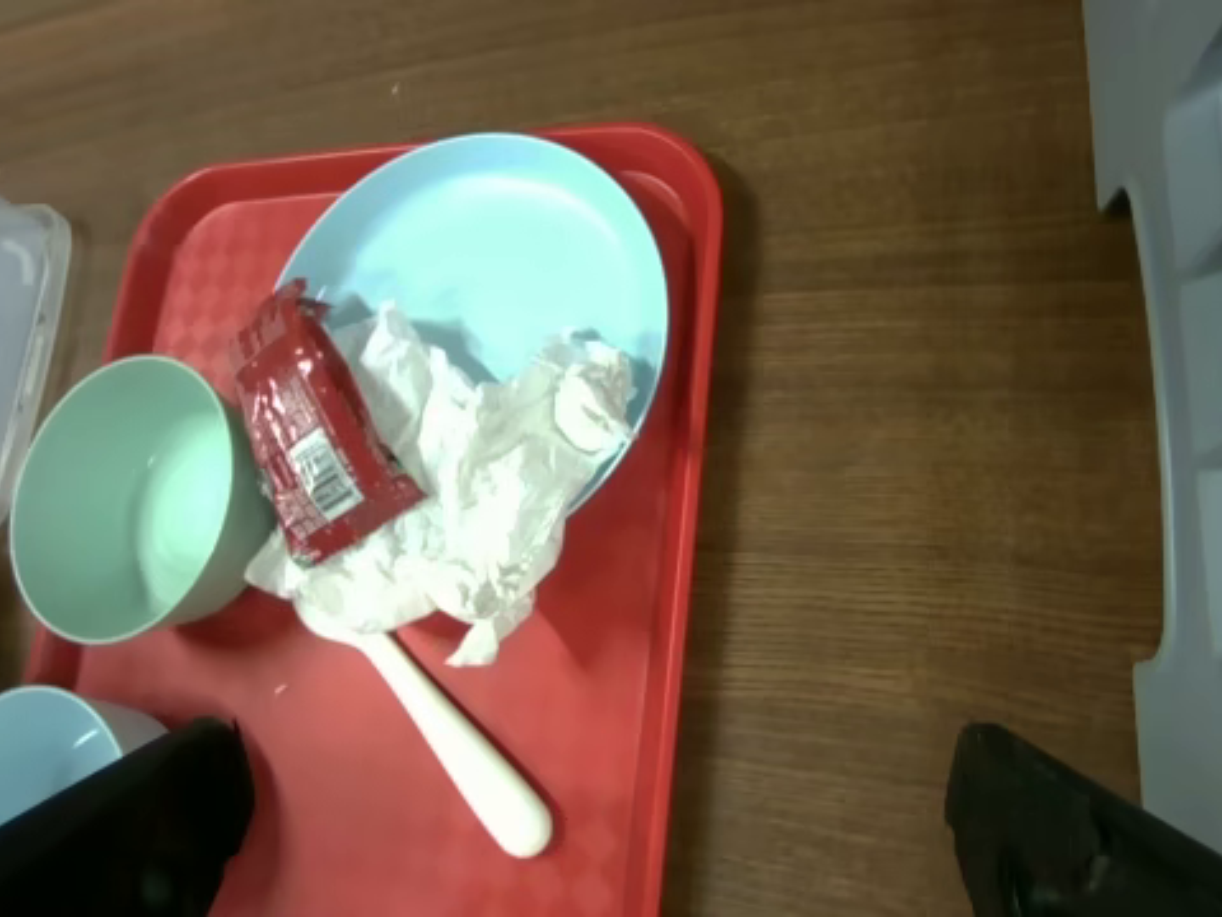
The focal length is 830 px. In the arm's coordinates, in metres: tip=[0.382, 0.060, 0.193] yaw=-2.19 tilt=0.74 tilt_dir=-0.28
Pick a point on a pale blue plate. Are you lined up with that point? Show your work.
Pale blue plate: pixel (490, 233)
Where the gripper would land, going straight down: (766, 706)
Gap right in the image ≈ -0.107 m
Gap up in the image ≈ 0.194 m
Image right, in the arm's axes = (cos(yaw), sin(yaw)) = (cos(-2.19), sin(-2.19)) = (-0.580, -0.814)
Image up, in the arm's axes = (-sin(yaw), cos(yaw)) = (0.814, -0.580)
Move = gap right × image right + gap up × image up = -0.107 × (-0.580, -0.814) + 0.194 × (0.814, -0.580) = (0.220, -0.025) m
New position = tip + move = (0.382, 0.060) + (0.220, -0.025) = (0.602, 0.035) m
Length of the move = √(0.220² + (-0.025)²) = 0.221 m
Lined up (within 0.02 m)? 0.221 ≥ 0.02, so no
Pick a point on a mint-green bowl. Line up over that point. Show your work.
Mint-green bowl: pixel (138, 505)
Where the gripper would land, going straight down: (766, 706)
Gap right in the image ≈ -0.285 m
Gap up in the image ≈ 0.084 m
Image right, in the arm's axes = (cos(yaw), sin(yaw)) = (cos(-2.19), sin(-2.19)) = (-0.580, -0.814)
Image up, in the arm's axes = (-sin(yaw), cos(yaw)) = (0.814, -0.580)
Move = gap right × image right + gap up × image up = -0.285 × (-0.580, -0.814) + 0.084 × (0.814, -0.580) = (0.234, 0.183) m
New position = tip + move = (0.382, 0.060) + (0.234, 0.183) = (0.616, 0.243) m
Length of the move = √(0.234² + 0.183²) = 0.297 m
Lined up already (within 0.02 m)? 0.297 ≥ 0.02, so no
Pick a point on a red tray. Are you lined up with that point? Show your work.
Red tray: pixel (365, 844)
Where the gripper would land, going straight down: (766, 706)
Gap right in the image ≈ -0.152 m
Gap up in the image ≈ -0.053 m
Image right, in the arm's axes = (cos(yaw), sin(yaw)) = (cos(-2.19), sin(-2.19)) = (-0.580, -0.814)
Image up, in the arm's axes = (-sin(yaw), cos(yaw)) = (0.814, -0.580)
Move = gap right × image right + gap up × image up = -0.152 × (-0.580, -0.814) + (-0.053) × (0.814, -0.580) = (0.045, 0.154) m
New position = tip + move = (0.382, 0.060) + (0.045, 0.154) = (0.427, 0.214) m
Length of the move = √(0.045² + 0.154²) = 0.160 m
Lined up (within 0.02 m)? 0.160 ≥ 0.02, so no
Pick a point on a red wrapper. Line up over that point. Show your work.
Red wrapper: pixel (337, 480)
Where the gripper would land, going straight down: (766, 706)
Gap right in the image ≈ -0.151 m
Gap up in the image ≈ 0.080 m
Image right, in the arm's axes = (cos(yaw), sin(yaw)) = (cos(-2.19), sin(-2.19)) = (-0.580, -0.814)
Image up, in the arm's axes = (-sin(yaw), cos(yaw)) = (0.814, -0.580)
Move = gap right × image right + gap up × image up = -0.151 × (-0.580, -0.814) + 0.080 × (0.814, -0.580) = (0.153, 0.077) m
New position = tip + move = (0.382, 0.060) + (0.153, 0.077) = (0.535, 0.137) m
Length of the move = √(0.153² + 0.077²) = 0.171 m
Lined up already (within 0.02 m)? 0.171 ≥ 0.02, so no
